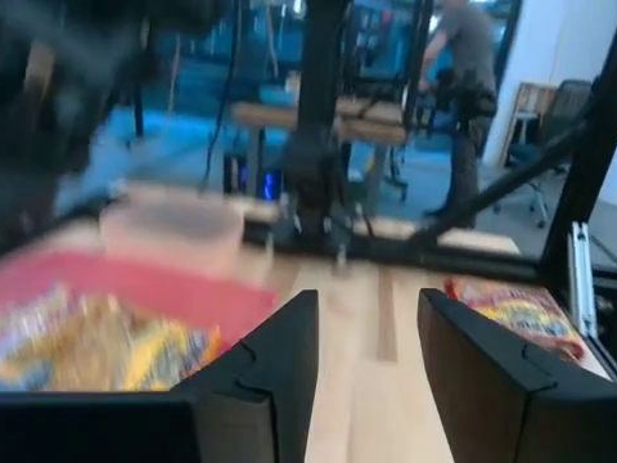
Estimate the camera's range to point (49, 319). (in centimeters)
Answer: Estimated at 36.1 cm.
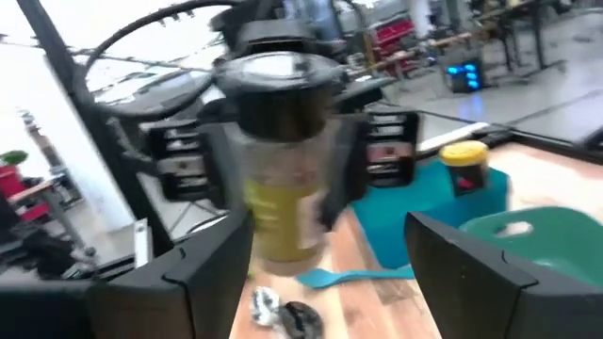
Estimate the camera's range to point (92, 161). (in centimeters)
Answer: Estimated at 348.6 cm.
